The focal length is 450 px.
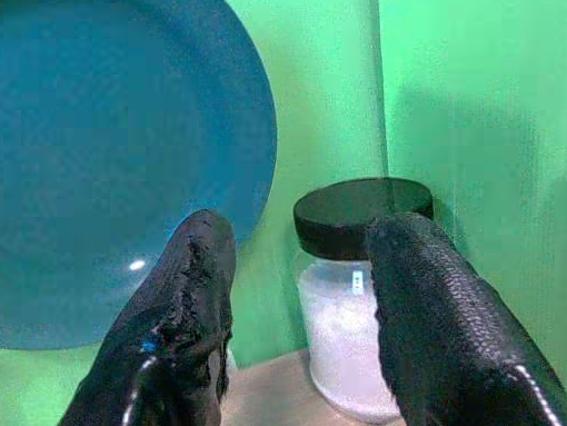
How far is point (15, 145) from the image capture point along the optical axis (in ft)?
0.869

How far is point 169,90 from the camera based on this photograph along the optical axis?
288mm

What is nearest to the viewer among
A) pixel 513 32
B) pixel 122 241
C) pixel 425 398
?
pixel 425 398

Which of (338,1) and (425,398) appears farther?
(338,1)

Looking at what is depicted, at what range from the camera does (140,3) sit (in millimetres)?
255

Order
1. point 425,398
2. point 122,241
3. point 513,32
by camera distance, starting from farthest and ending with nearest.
point 122,241 > point 513,32 > point 425,398

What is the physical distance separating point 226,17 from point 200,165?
0.324 ft

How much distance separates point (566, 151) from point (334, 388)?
0.225 m

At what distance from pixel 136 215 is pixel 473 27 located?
24.8cm

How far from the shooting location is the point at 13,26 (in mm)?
241

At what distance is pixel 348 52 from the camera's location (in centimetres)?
37.4

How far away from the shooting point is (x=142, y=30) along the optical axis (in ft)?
0.872

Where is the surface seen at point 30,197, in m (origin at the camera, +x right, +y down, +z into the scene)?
(-0.160, -0.010, 0.278)

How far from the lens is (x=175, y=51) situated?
0.910 ft

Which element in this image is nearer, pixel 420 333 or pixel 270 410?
pixel 420 333

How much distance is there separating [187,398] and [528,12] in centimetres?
26.1

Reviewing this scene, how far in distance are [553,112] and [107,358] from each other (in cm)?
25.4

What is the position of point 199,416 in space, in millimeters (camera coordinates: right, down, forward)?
(-13, 30, 68)

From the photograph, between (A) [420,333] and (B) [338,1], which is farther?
(B) [338,1]

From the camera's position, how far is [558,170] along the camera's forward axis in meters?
0.243

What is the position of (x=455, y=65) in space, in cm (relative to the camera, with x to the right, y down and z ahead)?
(11.2, -9.6, 29.2)

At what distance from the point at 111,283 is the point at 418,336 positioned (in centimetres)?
27.6

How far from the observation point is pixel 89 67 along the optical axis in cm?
26.5
